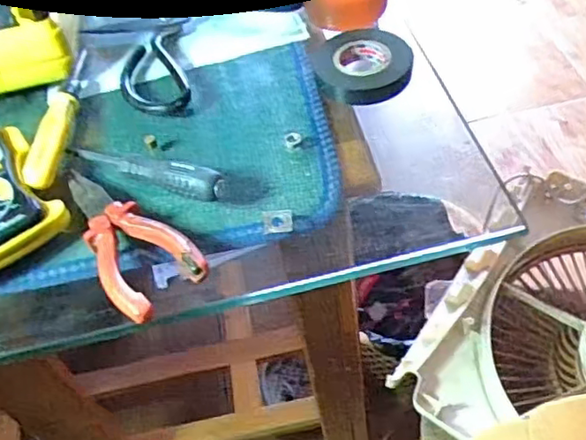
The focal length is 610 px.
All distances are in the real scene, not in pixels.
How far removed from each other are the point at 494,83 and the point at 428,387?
3.625 ft

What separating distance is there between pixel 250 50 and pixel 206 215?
17.9 centimetres

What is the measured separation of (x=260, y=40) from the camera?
514mm

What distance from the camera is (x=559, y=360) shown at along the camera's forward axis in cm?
60.2

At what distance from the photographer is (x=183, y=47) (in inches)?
20.32

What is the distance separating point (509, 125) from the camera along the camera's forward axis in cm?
137.4

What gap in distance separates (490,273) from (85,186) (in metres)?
0.401

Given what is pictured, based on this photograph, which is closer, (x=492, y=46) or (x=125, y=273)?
(x=125, y=273)

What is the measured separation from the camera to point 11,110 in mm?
494

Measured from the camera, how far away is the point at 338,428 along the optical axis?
2.577 ft

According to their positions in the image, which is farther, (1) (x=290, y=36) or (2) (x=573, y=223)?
(2) (x=573, y=223)

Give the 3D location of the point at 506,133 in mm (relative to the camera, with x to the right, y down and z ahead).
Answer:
(472, -191, 1360)

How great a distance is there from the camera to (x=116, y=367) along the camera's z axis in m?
0.730

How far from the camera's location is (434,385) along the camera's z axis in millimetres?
566

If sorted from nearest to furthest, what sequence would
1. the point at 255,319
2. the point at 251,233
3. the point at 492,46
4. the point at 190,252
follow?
the point at 190,252
the point at 251,233
the point at 255,319
the point at 492,46

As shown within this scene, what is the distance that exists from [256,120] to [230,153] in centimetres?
3.6

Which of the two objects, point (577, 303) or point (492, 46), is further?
point (492, 46)

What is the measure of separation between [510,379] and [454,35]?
1.244 metres

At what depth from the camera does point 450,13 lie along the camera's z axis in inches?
68.18

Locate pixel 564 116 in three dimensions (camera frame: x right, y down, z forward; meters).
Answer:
(0.607, -0.232, 1.373)

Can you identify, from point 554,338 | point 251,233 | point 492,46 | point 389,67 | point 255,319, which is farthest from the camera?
point 492,46

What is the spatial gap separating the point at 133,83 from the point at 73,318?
213 millimetres

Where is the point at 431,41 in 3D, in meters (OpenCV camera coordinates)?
(0.372, -0.475, 1.641)
